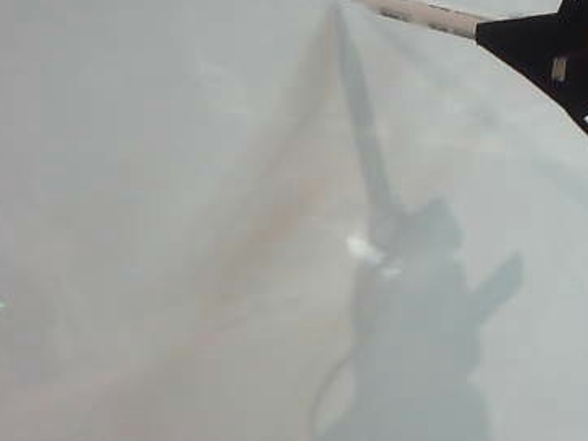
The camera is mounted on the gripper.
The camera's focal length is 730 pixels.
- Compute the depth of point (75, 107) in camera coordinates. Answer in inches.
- 17.0in
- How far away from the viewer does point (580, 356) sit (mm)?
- 587mm
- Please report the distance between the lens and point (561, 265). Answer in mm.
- 564mm
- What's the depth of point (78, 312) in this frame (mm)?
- 454mm
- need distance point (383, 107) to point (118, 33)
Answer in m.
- 0.171m
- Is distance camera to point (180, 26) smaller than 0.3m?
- no
